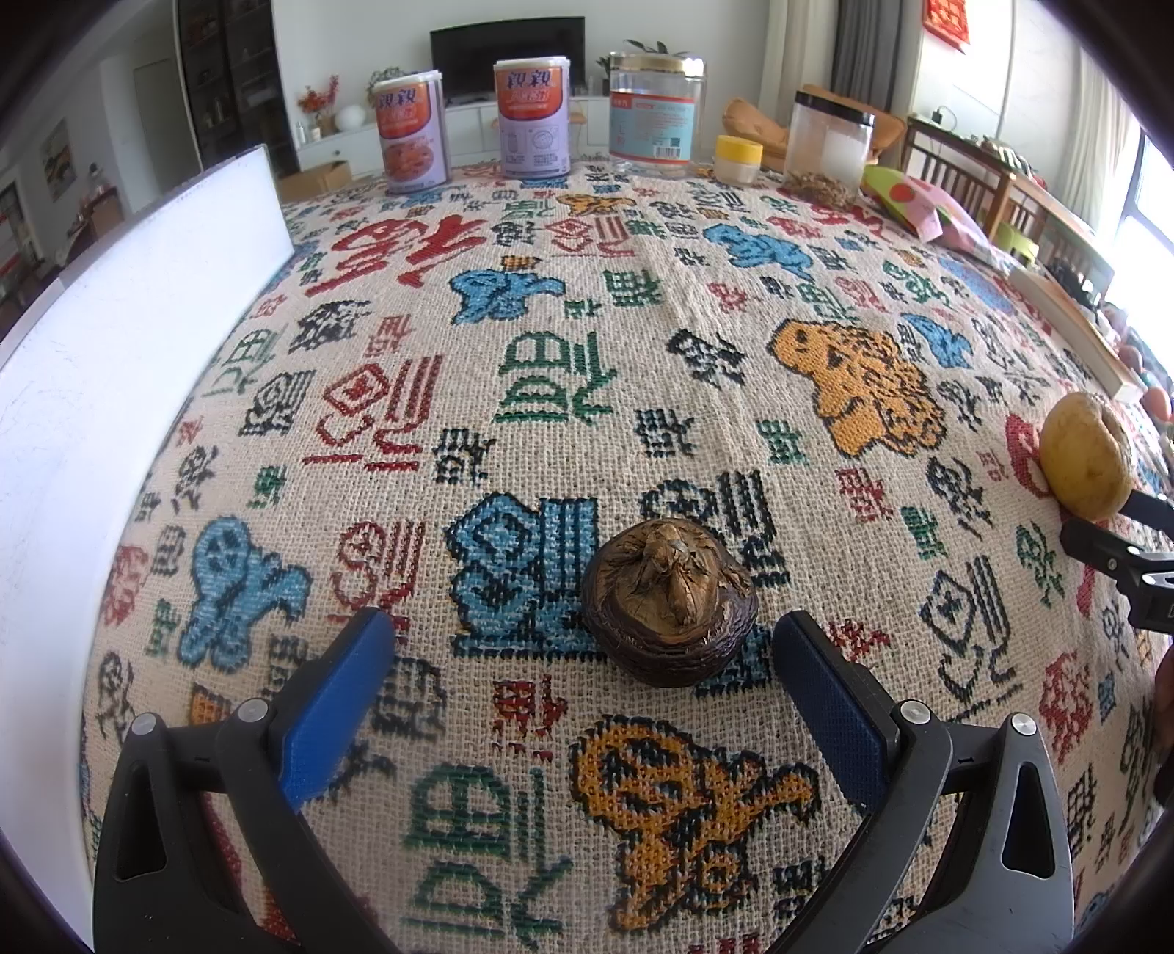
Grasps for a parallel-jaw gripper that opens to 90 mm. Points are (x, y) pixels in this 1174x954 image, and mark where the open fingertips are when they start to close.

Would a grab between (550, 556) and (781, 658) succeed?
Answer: Yes

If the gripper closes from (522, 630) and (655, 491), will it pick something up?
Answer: No

